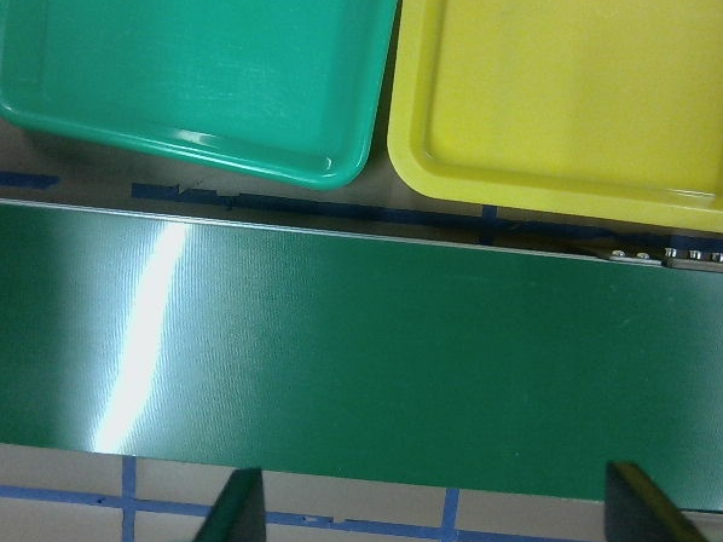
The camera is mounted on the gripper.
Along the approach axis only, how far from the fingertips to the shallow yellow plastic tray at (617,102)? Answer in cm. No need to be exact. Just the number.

23

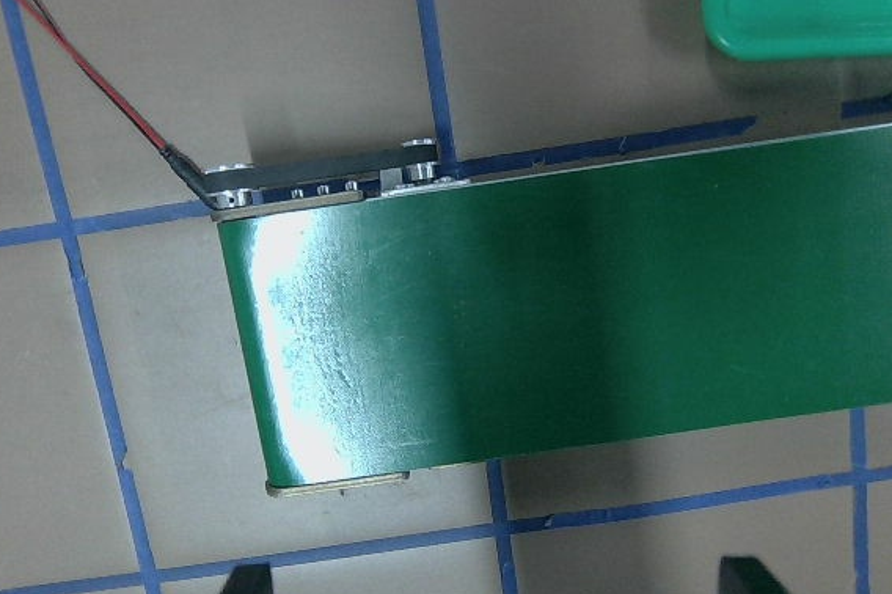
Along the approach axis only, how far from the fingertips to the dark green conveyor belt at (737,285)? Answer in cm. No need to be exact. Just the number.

23

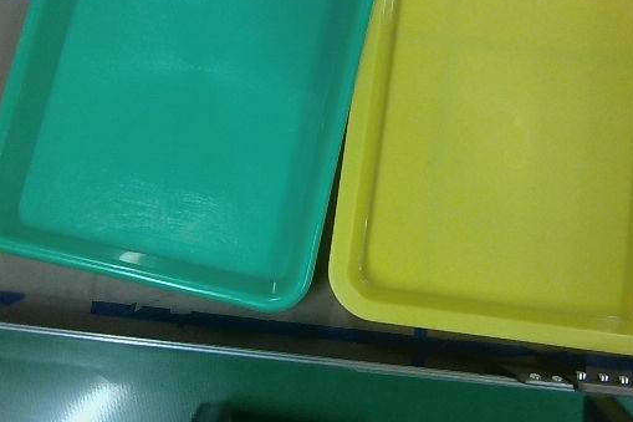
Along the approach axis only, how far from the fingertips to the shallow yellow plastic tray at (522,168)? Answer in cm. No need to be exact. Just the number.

30

